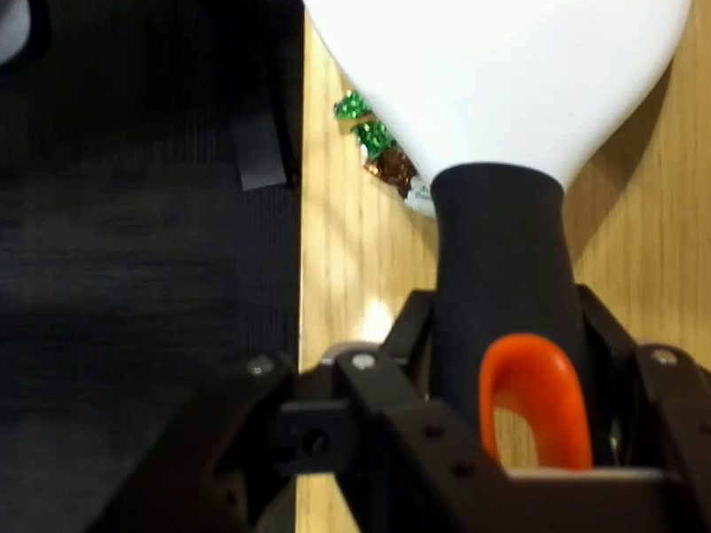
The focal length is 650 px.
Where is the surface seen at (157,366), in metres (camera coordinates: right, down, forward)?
(-0.331, 0.168, 1.106)

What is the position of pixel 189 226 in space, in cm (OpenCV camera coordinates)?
(-27.5, -6.6, 109.1)

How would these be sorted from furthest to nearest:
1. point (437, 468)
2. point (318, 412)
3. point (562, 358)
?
point (562, 358) → point (318, 412) → point (437, 468)

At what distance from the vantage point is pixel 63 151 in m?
1.123

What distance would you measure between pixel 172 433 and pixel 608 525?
6.5 cm

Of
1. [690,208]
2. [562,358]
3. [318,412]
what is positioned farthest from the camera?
[690,208]

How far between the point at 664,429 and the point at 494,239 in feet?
0.221

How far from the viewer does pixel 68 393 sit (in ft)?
3.724

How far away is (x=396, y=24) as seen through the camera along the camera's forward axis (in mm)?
181

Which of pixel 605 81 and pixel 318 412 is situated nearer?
pixel 318 412

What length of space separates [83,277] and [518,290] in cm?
109.5

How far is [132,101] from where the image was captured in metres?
1.101

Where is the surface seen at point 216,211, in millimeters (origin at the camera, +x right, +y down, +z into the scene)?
(-229, -91, 1083)

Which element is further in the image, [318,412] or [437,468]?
[318,412]

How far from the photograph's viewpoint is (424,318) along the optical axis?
0.160 metres

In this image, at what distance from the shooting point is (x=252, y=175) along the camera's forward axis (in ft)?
3.349

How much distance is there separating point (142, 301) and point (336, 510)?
882 millimetres

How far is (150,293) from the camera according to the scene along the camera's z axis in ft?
3.625

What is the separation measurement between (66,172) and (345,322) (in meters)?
0.979

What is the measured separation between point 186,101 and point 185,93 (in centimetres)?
1.3

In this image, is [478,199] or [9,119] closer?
[478,199]

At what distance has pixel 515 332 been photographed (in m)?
0.144

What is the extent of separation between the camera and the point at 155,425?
43.70 inches
